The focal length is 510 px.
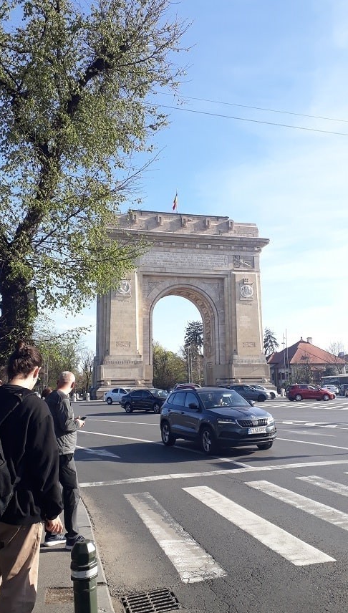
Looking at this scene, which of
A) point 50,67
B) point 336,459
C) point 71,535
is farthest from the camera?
point 336,459

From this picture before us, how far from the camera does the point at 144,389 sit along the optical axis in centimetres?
3192

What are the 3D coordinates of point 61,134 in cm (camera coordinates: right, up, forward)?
(-158, 242, 720)

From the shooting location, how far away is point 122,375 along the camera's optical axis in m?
45.2

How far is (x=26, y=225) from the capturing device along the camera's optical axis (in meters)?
7.12

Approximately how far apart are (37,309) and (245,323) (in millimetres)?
43309

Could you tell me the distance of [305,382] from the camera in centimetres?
7376

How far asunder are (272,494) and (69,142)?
19.5 ft

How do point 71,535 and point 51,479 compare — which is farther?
point 71,535

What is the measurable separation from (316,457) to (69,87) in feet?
28.5

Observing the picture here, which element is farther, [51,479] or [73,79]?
[73,79]

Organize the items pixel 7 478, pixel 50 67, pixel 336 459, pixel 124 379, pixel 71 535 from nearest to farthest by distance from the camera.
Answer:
1. pixel 7 478
2. pixel 71 535
3. pixel 50 67
4. pixel 336 459
5. pixel 124 379

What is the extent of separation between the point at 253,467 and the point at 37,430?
7703 millimetres

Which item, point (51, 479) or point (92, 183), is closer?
point (51, 479)

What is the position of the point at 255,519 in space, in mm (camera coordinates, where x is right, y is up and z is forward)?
(1033, -2684, 6475)

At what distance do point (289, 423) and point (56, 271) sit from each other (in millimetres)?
14859

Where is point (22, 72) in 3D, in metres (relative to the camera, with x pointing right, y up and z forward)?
(-2.13, 3.29, 7.17)

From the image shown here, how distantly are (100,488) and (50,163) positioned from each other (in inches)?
214

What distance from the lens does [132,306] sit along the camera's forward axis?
154 feet

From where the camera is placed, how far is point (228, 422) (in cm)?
1147

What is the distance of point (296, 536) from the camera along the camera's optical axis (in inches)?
225

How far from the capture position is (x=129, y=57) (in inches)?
311

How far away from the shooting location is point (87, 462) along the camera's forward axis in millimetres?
11739
